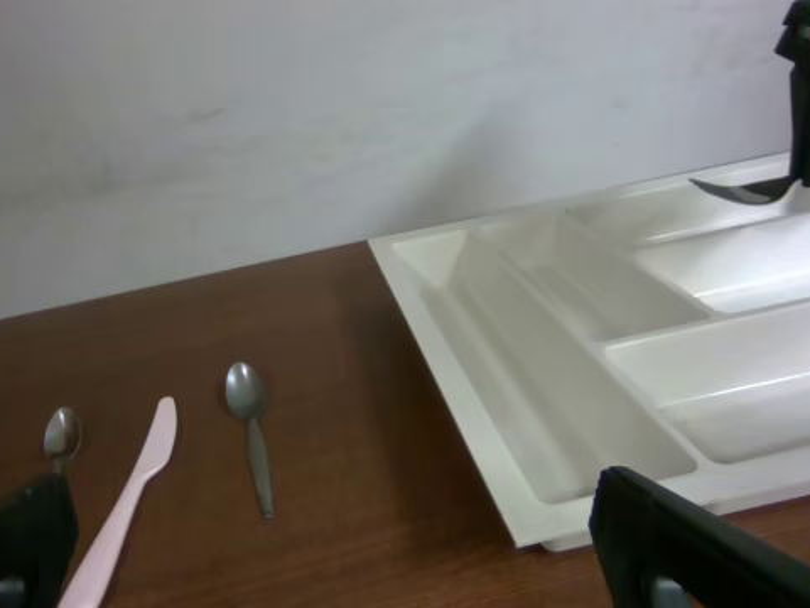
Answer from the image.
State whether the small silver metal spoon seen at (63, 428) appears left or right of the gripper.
Left
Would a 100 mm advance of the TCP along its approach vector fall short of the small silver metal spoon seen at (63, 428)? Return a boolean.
True
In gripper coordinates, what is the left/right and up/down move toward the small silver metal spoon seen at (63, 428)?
Left 202 mm and down 186 mm
